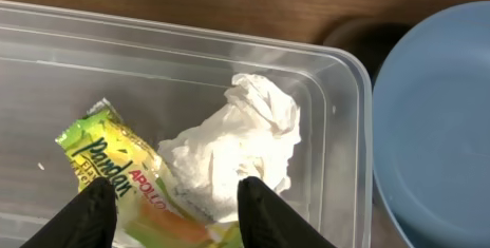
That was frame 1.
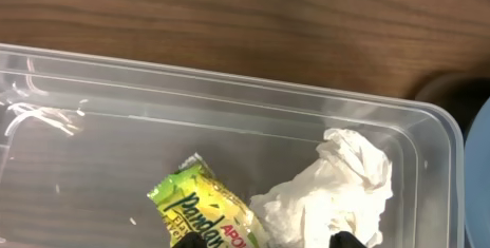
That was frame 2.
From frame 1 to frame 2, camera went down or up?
up
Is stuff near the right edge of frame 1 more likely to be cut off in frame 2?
yes
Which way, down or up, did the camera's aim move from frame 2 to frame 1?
down
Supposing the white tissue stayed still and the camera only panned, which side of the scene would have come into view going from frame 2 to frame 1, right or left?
right
